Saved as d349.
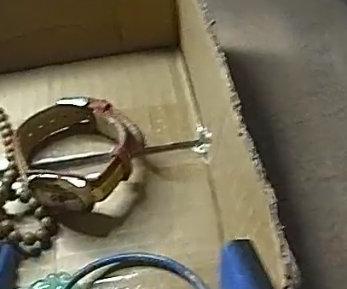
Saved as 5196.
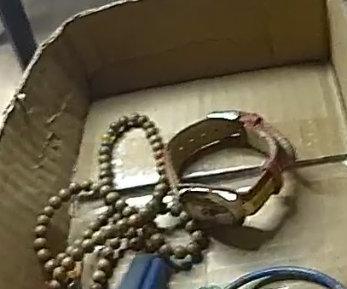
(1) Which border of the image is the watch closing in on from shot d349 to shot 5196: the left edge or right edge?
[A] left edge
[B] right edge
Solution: B
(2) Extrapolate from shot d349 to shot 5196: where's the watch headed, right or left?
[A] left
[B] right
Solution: B
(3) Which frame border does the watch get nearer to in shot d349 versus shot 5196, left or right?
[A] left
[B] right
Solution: A
